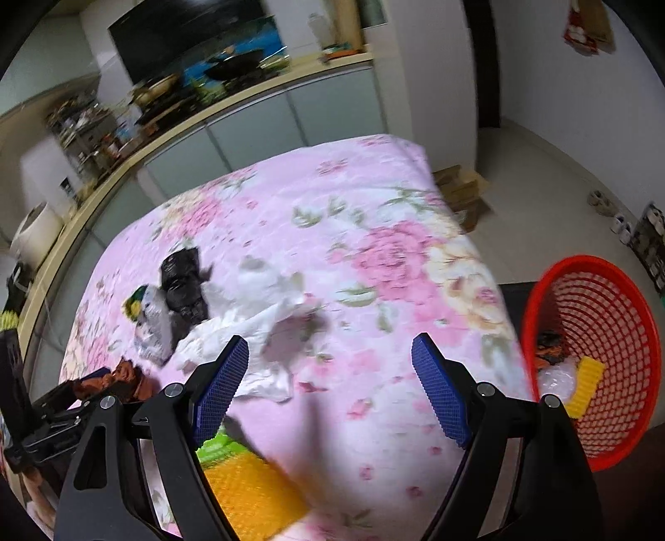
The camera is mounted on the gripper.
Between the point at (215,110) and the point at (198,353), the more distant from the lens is the point at (215,110).
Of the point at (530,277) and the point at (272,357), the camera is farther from the point at (530,277).
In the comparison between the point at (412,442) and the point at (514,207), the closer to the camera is the point at (412,442).
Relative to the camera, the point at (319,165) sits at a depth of 34.2 cm.
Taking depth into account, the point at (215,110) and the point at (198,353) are 103.6 cm apart.
